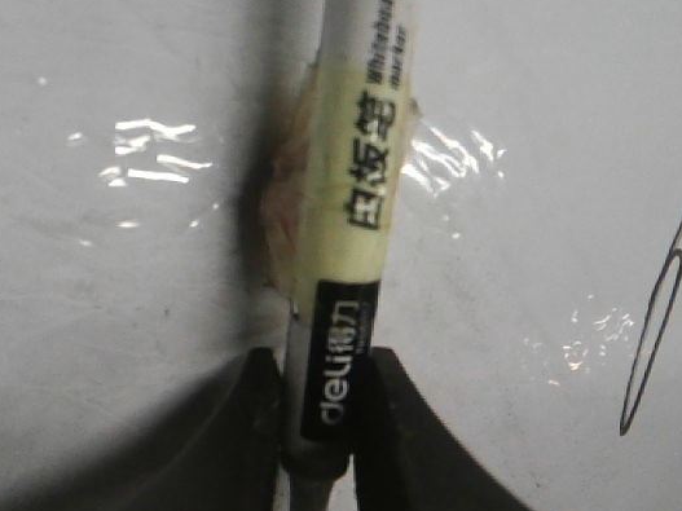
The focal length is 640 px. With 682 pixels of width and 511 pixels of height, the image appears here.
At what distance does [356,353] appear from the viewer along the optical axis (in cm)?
9.5

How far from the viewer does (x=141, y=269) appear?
0.365 ft

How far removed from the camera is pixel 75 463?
11.3cm

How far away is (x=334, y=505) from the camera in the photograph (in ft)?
0.49

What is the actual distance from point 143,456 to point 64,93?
0.211 feet

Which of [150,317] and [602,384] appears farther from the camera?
[602,384]

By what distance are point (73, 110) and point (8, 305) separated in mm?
33

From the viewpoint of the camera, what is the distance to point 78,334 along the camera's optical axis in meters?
0.11

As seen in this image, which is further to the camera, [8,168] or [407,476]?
[8,168]

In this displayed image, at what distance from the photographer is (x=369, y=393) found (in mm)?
99

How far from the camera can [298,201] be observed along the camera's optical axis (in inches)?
3.84

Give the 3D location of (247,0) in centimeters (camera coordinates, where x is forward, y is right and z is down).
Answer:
(11.0, -1.6, -4.5)

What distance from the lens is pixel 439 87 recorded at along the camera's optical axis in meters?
0.14

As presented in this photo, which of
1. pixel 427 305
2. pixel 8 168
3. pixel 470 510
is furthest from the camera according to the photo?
pixel 427 305

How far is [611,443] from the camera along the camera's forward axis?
0.20 meters

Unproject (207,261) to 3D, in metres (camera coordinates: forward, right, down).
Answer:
(0.117, -0.024, 0.001)

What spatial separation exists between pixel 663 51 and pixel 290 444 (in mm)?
146

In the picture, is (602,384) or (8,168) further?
(602,384)

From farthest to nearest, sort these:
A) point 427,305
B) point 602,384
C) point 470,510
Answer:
point 602,384 > point 427,305 > point 470,510

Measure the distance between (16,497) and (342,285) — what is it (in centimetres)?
6.8

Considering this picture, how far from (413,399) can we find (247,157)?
5.2 cm

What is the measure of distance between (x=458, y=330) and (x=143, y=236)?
0.264 feet

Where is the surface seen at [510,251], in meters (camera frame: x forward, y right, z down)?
(0.159, 0.042, -0.001)
